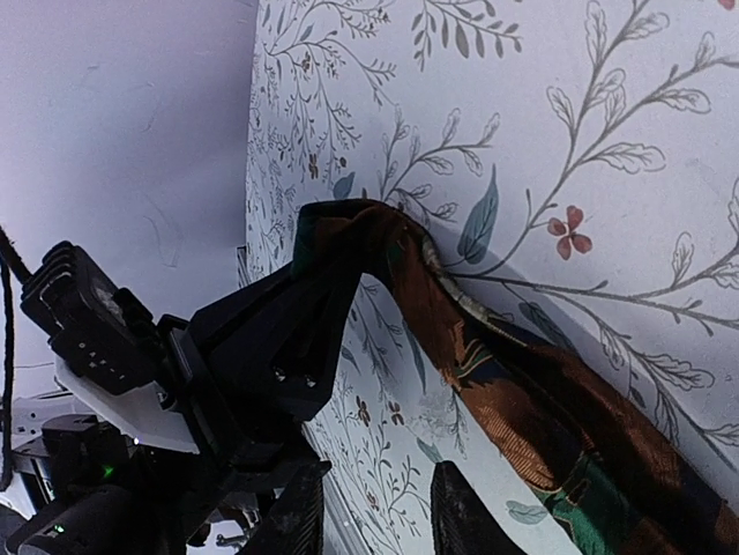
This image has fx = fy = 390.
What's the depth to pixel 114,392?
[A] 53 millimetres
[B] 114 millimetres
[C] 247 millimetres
B
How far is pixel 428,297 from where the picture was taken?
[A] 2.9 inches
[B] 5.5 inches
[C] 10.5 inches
B
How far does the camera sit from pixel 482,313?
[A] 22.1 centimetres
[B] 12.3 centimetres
B
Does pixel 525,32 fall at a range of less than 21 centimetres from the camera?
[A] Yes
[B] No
A
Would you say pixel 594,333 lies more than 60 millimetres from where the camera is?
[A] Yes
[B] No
A
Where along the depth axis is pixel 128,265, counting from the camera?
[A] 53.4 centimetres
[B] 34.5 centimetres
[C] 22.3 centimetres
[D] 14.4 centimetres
A
